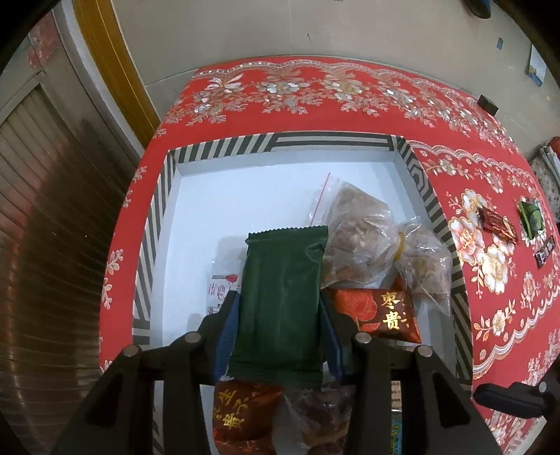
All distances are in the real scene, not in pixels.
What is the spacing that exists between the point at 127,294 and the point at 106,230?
0.320 meters

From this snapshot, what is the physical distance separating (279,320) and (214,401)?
0.068 metres

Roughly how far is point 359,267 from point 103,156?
1.692 ft

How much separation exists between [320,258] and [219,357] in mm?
73

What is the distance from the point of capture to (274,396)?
9.7 cm

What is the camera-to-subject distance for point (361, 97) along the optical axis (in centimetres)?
25.4

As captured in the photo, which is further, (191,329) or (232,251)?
(232,251)

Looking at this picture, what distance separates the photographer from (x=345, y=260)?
0.400 feet

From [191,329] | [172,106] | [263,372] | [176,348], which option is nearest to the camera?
[176,348]

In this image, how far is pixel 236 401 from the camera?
0.096 metres

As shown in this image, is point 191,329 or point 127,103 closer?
point 191,329

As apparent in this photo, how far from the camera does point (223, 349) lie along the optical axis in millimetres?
81

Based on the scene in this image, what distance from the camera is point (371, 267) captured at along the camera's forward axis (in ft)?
0.390

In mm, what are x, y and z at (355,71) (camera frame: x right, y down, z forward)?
(154, -331, 302)

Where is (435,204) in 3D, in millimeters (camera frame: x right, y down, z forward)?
(126, -29, 135)

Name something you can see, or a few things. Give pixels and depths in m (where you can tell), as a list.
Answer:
- yellow band (400, 246)
- white printed wrapper (224, 291)
- dark green foil snack packet (284, 308): 0.110 m

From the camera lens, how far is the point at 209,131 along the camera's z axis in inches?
8.97

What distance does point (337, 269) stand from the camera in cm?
12.4
